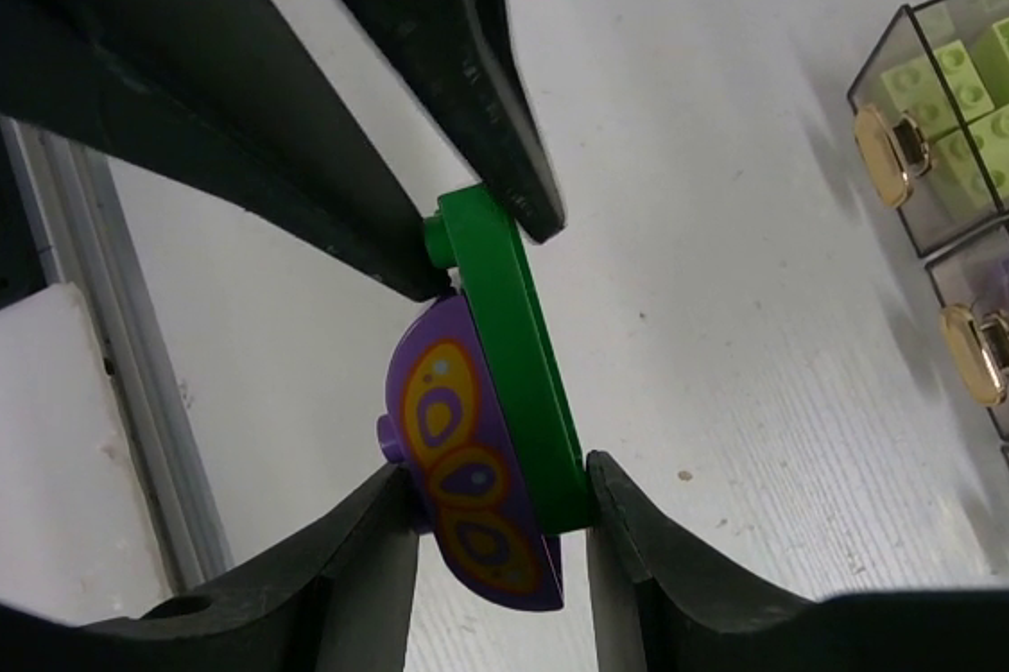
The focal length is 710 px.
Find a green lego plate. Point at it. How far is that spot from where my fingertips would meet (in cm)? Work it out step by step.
Where the fingertips would meet: pixel (503, 471), depth ≈ 14.9 cm
Green lego plate: pixel (472, 235), depth ≈ 11.3 cm
Ahead = object depth − fingertip depth = 11.3 − 14.9 = -3.6 cm
Right of the fingertips ≈ -0.4 cm
Down from the fingertips ≈ -4.2 cm
Total distance = √(ahead² + right² + down²) = √((-3.6)² + (-0.4)² + (-4.2)²) = 5.5 cm
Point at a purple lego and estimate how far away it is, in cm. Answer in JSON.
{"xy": [443, 429], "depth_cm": 12.3}
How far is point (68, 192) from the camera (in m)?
0.355
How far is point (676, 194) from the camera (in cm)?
30.9
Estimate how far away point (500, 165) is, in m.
0.101
